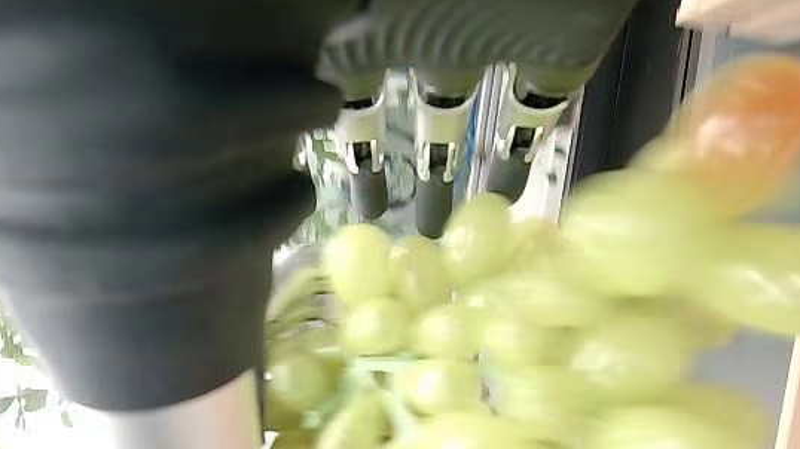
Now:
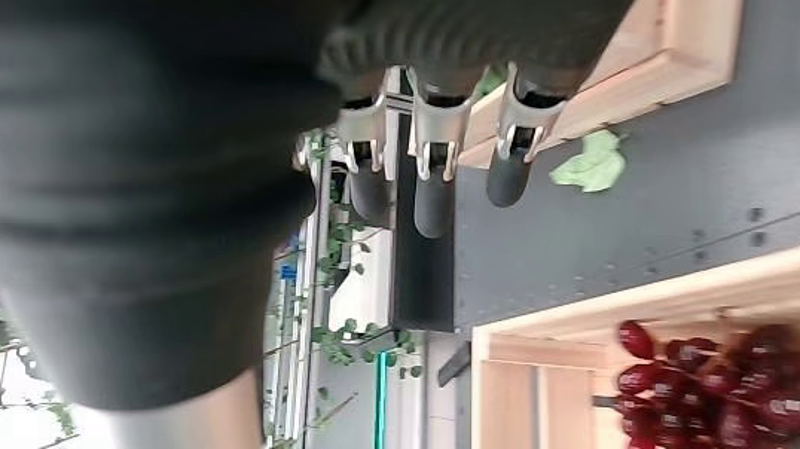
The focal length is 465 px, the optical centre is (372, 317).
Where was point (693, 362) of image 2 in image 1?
out of view
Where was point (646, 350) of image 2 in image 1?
out of view
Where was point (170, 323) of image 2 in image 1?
on the gripper
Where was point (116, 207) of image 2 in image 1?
on the gripper
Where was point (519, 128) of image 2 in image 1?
on the gripper
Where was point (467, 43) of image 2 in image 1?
on the gripper
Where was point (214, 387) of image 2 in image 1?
on the gripper
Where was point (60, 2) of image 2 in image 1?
on the gripper
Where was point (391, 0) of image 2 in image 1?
on the gripper
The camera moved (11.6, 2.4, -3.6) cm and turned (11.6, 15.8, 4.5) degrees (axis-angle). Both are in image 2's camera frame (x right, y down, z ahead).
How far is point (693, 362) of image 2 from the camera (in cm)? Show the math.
Same point in image 1: out of view, so can't triangulate
Depth by eye ≈ 28.6 cm
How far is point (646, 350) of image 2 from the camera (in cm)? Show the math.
Same point in image 1: out of view, so can't triangulate
Depth by eye ≈ 30.7 cm
